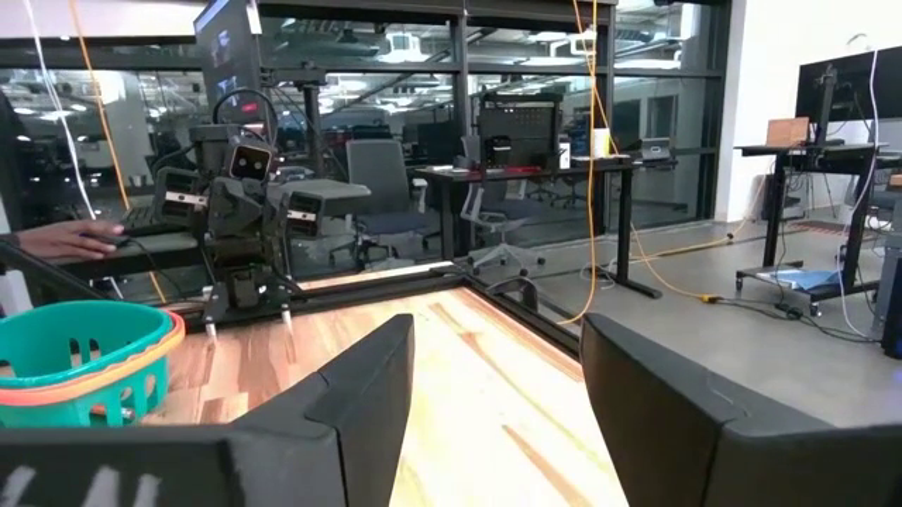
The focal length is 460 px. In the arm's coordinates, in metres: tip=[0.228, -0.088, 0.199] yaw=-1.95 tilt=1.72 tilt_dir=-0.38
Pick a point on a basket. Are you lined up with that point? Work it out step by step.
Basket: at (110, 396)
Spot straight below the gripper: below the picture
Gap right in the picture: about -0.326 m
Gap up in the picture: about 0.263 m
Picture right, in the arm's axes = (cos(yaw), sin(yaw)) = (cos(-1.95), sin(-1.95)) = (-0.370, -0.929)
Picture up, in the arm's axes = (-sin(yaw), cos(yaw)) = (0.929, -0.370)
Move = gap right * picture right + gap up * picture up = -0.326 * (-0.370, -0.929) + 0.263 * (0.929, -0.370) = (0.365, 0.206) m
Target = tip + move = (0.228, -0.088) + (0.365, 0.206) = (0.593, 0.118) m
Length of the move = sqrt(0.365^2 + 0.206^2) = 0.419 m
Lined up (within 0.02 m)? 0.419 >= 0.02, so no
